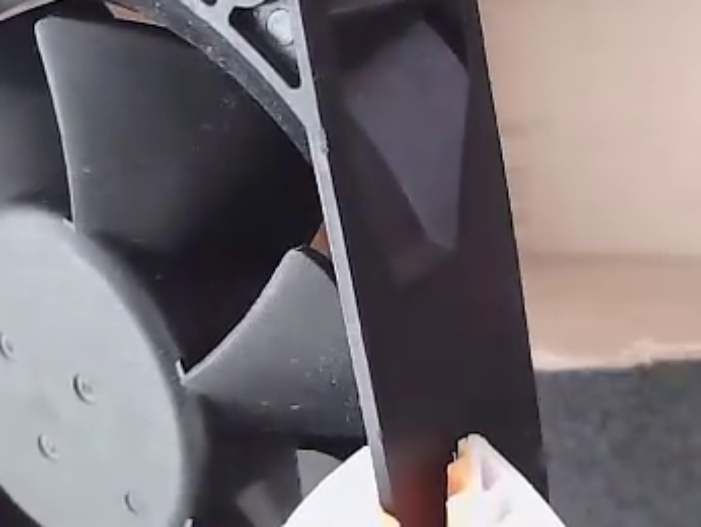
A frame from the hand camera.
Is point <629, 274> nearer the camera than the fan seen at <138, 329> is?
no
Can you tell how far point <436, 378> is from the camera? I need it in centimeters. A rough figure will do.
14 cm
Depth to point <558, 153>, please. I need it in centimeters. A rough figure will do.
29 cm
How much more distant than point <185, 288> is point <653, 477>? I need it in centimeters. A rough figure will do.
13 cm
